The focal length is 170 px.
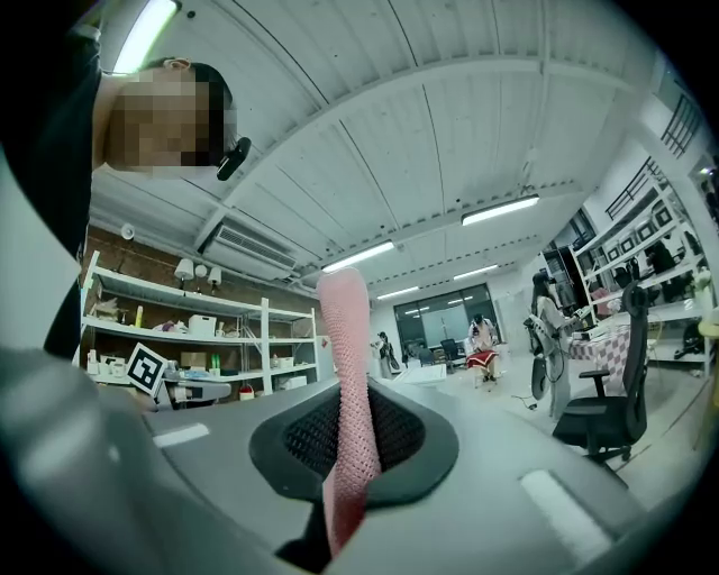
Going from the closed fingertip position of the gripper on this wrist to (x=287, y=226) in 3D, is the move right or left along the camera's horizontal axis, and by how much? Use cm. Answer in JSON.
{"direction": "left", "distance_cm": 100.5}

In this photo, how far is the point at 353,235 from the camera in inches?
102.46

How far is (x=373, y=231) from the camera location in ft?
8.496

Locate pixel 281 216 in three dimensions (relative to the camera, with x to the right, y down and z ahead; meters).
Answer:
(-1.011, -0.976, 1.969)

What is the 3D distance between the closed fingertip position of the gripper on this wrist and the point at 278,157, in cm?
166.5

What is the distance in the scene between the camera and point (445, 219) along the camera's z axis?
2.258 m

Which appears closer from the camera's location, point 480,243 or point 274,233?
point 274,233

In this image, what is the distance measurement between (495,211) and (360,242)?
206.3cm

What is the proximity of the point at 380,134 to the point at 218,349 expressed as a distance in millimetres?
3178

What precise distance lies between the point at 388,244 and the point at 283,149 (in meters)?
1.655

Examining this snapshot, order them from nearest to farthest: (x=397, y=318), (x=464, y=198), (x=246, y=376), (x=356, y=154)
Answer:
1. (x=356, y=154)
2. (x=246, y=376)
3. (x=464, y=198)
4. (x=397, y=318)

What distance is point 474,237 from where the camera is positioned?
2971 millimetres

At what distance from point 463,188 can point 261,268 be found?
316.7cm

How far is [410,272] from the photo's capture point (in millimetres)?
4333

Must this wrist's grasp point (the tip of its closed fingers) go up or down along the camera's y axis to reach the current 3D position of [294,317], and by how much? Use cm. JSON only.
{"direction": "down", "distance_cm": 40.0}

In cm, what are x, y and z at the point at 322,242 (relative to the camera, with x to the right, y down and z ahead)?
(-59.6, -80.5, 264.7)

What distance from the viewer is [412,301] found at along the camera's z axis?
5.730 m

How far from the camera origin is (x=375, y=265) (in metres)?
3.738

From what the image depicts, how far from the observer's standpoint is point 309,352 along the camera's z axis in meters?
2.871

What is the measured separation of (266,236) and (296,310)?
5.855 feet

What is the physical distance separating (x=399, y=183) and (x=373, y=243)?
1.129 metres

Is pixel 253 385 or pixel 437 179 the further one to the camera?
pixel 253 385

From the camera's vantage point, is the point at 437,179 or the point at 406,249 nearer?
the point at 437,179

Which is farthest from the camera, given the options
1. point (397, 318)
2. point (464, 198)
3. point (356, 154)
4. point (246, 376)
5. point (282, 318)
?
point (397, 318)

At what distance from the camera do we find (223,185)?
4.353 ft

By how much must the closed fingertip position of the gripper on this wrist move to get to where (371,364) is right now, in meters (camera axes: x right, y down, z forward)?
(0.353, 2.143, 4.771)

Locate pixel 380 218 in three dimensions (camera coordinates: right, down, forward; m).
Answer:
(0.292, -1.048, 2.297)
